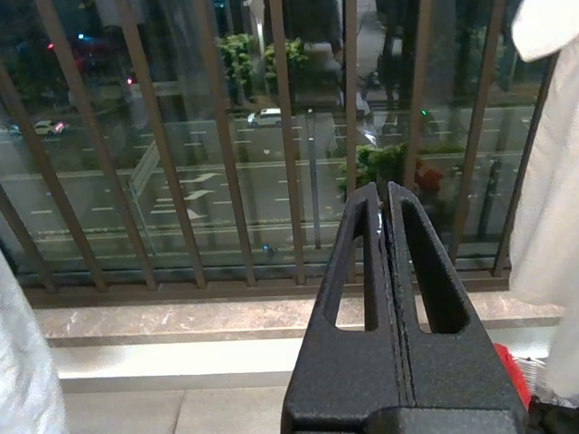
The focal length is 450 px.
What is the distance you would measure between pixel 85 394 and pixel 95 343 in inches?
9.14

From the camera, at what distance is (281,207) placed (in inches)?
43.36

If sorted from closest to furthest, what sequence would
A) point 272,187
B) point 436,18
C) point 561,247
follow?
point 561,247, point 436,18, point 272,187

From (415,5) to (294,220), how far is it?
1.784 ft

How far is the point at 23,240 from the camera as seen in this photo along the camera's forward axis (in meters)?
1.204

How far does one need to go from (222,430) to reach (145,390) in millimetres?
281

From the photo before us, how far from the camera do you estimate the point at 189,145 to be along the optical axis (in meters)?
1.011

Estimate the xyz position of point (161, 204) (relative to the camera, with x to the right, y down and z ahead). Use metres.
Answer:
(-0.303, -0.031, 1.119)

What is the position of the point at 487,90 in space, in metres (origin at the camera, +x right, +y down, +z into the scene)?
(0.402, -0.256, 0.867)

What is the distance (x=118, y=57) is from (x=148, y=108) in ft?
0.354

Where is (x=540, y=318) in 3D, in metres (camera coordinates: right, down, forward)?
(0.647, 0.264, 1.089)

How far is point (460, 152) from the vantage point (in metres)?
0.969

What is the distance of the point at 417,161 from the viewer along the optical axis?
990 millimetres

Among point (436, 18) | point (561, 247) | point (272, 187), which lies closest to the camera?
point (561, 247)

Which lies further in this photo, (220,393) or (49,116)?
(220,393)

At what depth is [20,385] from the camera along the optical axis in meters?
0.729

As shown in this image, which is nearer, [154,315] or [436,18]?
[436,18]

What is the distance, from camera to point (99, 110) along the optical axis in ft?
3.203

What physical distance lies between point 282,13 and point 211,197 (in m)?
0.461

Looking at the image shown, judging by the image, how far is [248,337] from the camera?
1.226 metres

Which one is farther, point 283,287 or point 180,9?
point 283,287

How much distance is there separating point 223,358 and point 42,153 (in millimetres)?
712

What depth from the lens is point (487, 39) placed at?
80.8 cm
